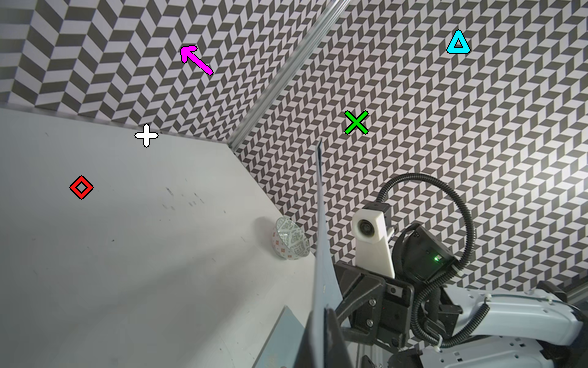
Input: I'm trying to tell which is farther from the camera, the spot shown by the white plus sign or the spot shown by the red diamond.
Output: the spot shown by the white plus sign
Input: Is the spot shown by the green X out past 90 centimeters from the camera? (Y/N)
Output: N
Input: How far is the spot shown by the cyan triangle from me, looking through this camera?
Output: approx. 55.3 centimeters
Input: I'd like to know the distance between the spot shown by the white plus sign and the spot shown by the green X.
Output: approx. 55.8 centimeters
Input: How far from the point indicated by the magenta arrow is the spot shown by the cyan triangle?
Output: approx. 67.5 centimeters
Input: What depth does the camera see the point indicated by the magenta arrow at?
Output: approx. 41.0 centimeters
